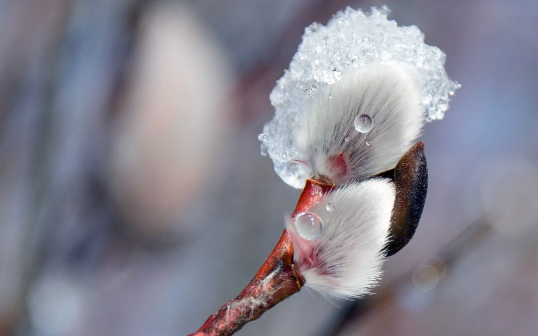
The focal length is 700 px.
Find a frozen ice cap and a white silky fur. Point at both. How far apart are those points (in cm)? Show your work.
Frozen ice cap: at (338, 61), depth ~ 5.4 cm
White silky fur: at (353, 101), depth ~ 5.1 cm
Gap in the image plane ~ 0.3 cm
Depth gap = 5.4 - 5.1 = 0.3 cm
Straight-line distance = sqrt(gap in the image plane**2 + depth gap**2) = sqrt(0.3**2 + 0.3**2) = 0.4 cm
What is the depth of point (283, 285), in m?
0.05
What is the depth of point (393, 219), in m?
0.05
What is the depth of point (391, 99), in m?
0.05
